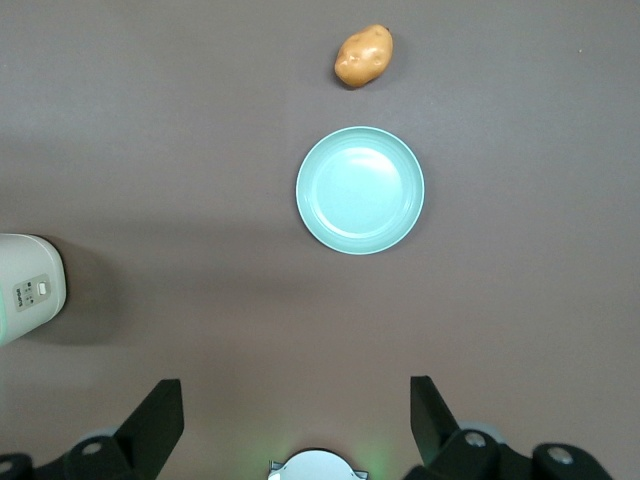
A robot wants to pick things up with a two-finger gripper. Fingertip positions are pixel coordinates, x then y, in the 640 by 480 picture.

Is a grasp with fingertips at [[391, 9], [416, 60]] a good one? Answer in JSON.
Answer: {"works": false, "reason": "misses"}

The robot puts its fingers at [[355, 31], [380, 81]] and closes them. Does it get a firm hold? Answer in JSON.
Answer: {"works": true}

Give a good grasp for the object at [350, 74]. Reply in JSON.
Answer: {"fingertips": [[350, 32], [377, 85]]}

